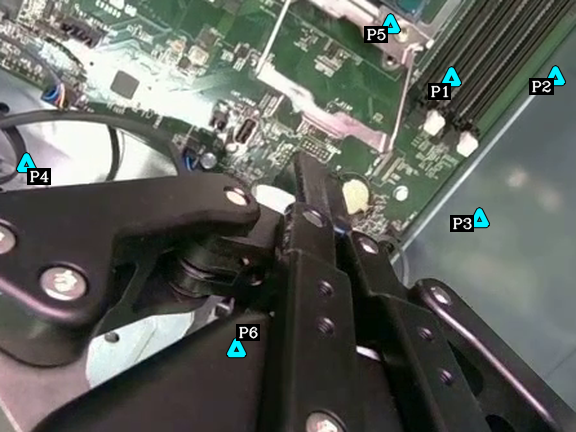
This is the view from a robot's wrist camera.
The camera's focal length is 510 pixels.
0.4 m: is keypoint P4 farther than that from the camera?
No
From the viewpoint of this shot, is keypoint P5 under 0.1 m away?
No
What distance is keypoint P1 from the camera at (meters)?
0.240
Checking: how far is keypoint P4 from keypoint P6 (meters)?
0.234
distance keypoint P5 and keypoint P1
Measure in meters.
0.039
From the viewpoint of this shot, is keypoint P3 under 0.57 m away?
Yes
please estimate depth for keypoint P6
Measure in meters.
0.078
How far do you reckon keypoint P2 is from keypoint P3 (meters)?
0.074
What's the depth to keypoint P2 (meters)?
0.236
